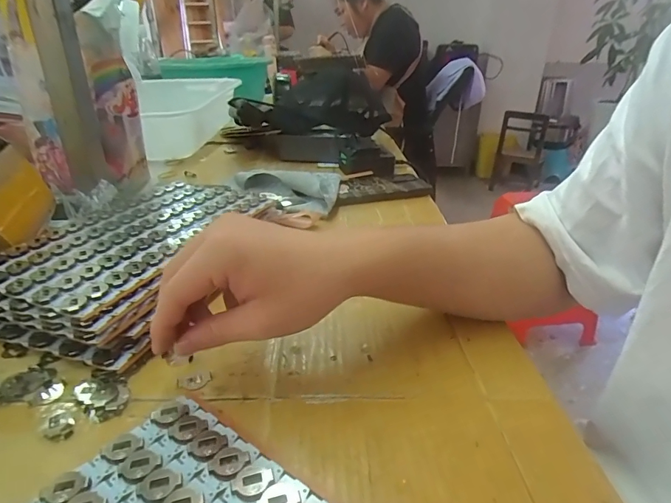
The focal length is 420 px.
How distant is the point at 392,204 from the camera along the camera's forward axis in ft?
1.881

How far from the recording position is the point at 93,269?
0.337 metres

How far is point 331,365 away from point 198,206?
0.821ft

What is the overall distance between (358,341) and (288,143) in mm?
519

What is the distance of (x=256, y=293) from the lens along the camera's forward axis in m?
0.243

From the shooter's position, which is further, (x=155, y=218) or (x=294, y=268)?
(x=155, y=218)

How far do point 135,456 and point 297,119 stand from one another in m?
0.602

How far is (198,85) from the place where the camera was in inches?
38.31

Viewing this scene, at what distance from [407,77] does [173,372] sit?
2012 mm

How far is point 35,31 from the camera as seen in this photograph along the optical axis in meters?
0.421

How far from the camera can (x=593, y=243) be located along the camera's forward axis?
0.301 m

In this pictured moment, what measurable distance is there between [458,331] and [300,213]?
258 millimetres

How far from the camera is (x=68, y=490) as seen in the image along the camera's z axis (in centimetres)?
21.0

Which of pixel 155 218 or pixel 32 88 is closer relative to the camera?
pixel 155 218

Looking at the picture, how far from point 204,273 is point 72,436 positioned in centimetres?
12.5

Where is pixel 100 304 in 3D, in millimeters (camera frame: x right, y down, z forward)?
(-166, 38, 296)

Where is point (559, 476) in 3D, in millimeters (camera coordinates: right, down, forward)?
(120, 120, 228)

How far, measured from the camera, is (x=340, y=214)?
538mm

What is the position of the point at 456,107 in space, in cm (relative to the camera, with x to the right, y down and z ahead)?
(69.4, -82.9, 243.9)

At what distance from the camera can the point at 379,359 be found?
1.015ft

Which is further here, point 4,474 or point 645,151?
point 645,151

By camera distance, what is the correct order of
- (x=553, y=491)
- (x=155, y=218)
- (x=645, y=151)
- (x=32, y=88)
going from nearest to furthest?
(x=553, y=491) < (x=645, y=151) < (x=155, y=218) < (x=32, y=88)

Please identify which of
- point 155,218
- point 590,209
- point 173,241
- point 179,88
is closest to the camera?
point 590,209
